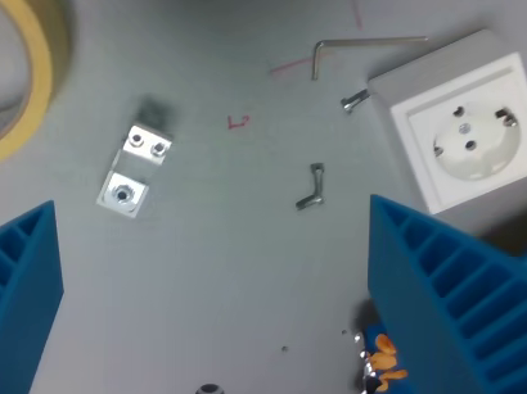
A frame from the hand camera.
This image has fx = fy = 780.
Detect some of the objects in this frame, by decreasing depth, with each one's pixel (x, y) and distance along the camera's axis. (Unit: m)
1. silver screw: [348, 104], 0.412 m
2. silver screw: [124, 194], 0.407 m
3. metal bracket: [125, 188], 0.402 m

